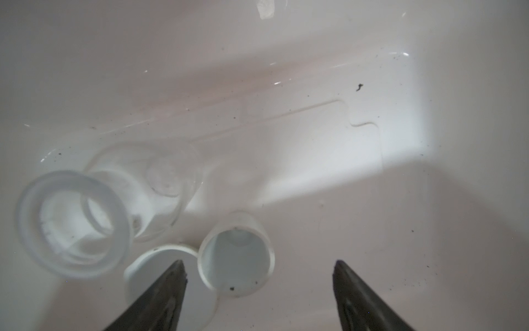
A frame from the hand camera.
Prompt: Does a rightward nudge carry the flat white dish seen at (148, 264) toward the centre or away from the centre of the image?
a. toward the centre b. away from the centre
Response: a.

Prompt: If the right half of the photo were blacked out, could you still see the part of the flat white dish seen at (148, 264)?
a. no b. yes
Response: b.

